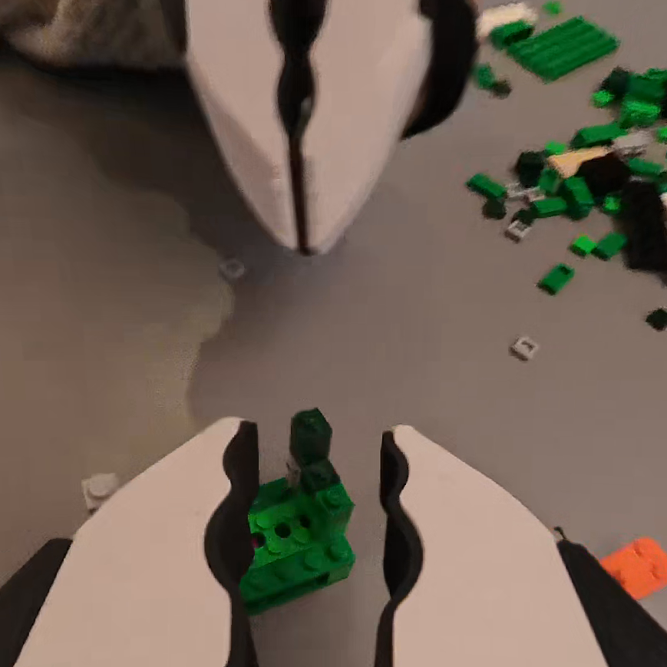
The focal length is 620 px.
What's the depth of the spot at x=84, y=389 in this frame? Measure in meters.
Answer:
0.213
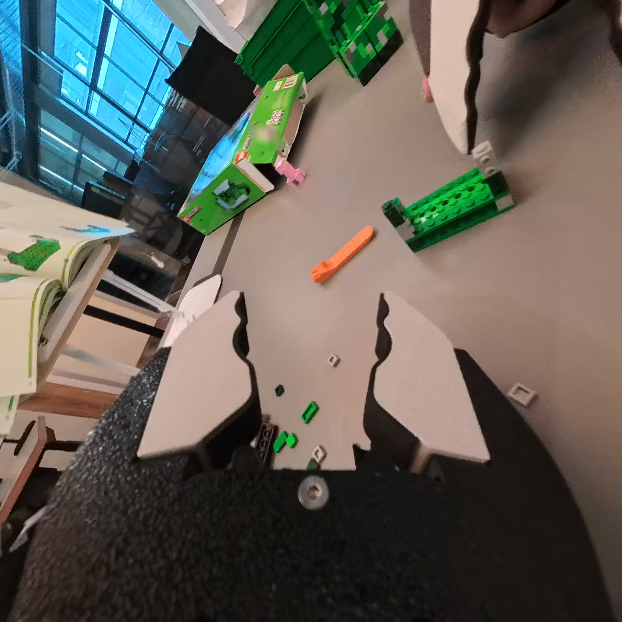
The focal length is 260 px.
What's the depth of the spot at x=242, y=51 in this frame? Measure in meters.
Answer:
0.571
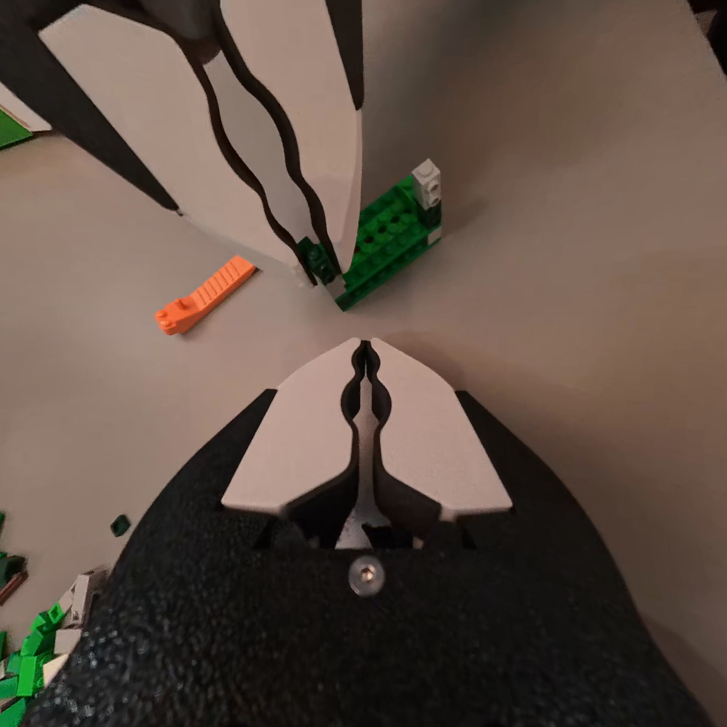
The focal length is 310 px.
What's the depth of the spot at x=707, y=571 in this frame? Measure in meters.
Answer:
0.106
